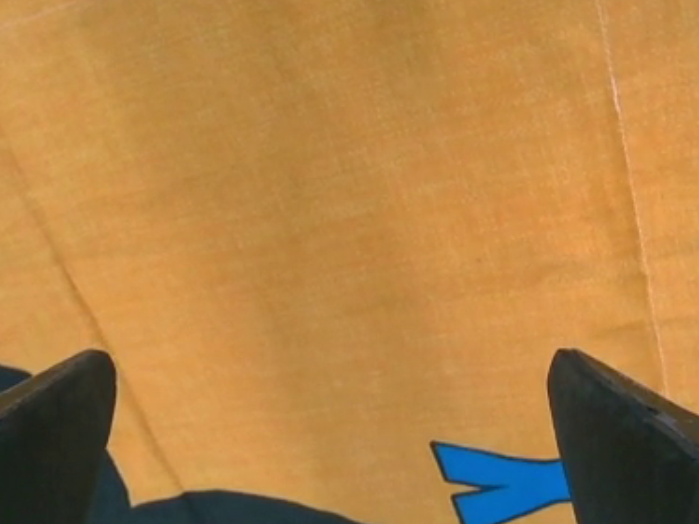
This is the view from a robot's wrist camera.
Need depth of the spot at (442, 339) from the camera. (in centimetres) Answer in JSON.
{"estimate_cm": 29.7}
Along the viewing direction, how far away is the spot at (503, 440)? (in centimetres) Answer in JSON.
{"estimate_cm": 31.3}
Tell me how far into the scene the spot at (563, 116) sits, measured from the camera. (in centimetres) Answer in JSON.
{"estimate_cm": 24.5}
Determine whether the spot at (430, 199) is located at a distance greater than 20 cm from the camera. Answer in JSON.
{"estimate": true}
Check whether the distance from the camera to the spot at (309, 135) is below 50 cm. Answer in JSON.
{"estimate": true}
